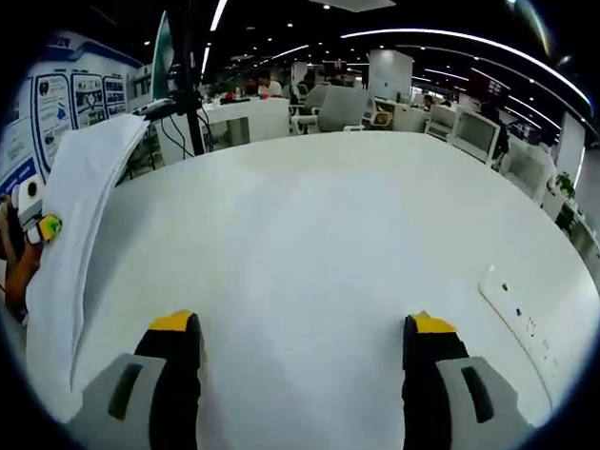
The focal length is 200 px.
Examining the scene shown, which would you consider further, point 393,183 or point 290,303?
point 393,183

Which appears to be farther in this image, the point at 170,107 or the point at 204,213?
the point at 170,107

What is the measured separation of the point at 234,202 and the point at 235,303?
4.99 inches

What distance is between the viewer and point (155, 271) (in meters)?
0.14

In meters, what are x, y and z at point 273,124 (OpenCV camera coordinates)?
(-0.242, -0.933, 1.673)

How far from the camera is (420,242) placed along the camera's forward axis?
0.17 m

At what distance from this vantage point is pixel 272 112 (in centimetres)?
160.5

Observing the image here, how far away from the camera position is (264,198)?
0.22m

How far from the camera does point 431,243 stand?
0.540 ft

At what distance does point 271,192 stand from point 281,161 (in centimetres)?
10.2

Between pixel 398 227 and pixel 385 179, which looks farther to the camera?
pixel 385 179

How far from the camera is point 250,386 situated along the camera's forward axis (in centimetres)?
8.0

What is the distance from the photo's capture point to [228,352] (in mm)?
95

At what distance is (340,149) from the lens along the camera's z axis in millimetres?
360

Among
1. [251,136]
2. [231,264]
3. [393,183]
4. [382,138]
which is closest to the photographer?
[231,264]

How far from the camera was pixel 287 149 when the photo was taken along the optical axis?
0.36 meters

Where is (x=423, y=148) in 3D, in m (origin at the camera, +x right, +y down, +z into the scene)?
(0.329, -0.205, 0.434)

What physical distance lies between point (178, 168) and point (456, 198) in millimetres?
475

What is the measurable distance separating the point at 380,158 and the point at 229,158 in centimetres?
27.6

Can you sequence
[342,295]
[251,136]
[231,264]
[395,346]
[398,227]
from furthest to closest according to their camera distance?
1. [251,136]
2. [398,227]
3. [231,264]
4. [342,295]
5. [395,346]

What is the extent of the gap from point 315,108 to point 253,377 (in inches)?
101.84

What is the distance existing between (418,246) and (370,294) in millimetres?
75

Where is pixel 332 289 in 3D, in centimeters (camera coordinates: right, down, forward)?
(2.3, 4.5, 13.2)
